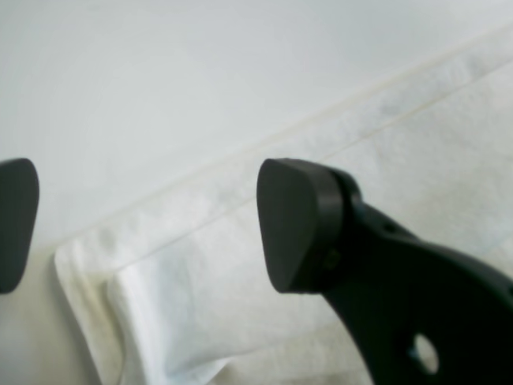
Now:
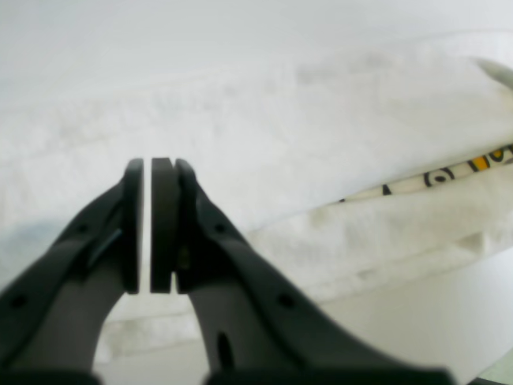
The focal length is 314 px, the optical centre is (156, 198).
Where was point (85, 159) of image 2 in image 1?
[247, 217]
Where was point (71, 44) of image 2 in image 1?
[209, 113]
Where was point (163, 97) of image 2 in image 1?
[311, 137]
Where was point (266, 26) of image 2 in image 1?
[415, 24]
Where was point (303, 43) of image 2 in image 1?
[472, 25]
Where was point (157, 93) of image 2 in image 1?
[304, 135]
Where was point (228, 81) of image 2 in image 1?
[382, 100]
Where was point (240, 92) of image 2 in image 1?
[400, 107]
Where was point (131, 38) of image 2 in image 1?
[263, 89]
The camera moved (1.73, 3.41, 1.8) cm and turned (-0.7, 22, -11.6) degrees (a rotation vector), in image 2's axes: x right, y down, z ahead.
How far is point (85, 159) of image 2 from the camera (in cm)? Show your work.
Match in image 1: (247, 217)
Lens distortion: small
Without the rotation = (247, 217) rotated by (0.7, -22, 11.6) degrees = (120, 218)
Parallax in y = 218 - 159 = 59 px
Pixels from centre = 218 - 198 = 20 px
Depth = (focal length * move down - pixels from centre * move ahead) / parallax = (314 * 3.41 - 20 * 1.8) / 59 = (1070.74 - 36) / 59 = 1034.74 / 59 = 17.5 cm
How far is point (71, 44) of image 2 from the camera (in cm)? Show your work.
Match in image 1: (209, 113)
Lens distortion: small
Without the rotation = (209, 113) rotated by (0.7, -22, 11.6) degrees = (104, 109)
Parallax in y = 109 - 44 = 65 px
Pixels from centre = 109 - 198 = -89 px
Depth = (focal length * move down - pixels from centre * move ahead) / parallax = (314 * 3.41 - (-89) * 1.8) / 65 = (1070.74 - (-160.2)) / 65 = 1230.94 / 65 = 18.9 cm
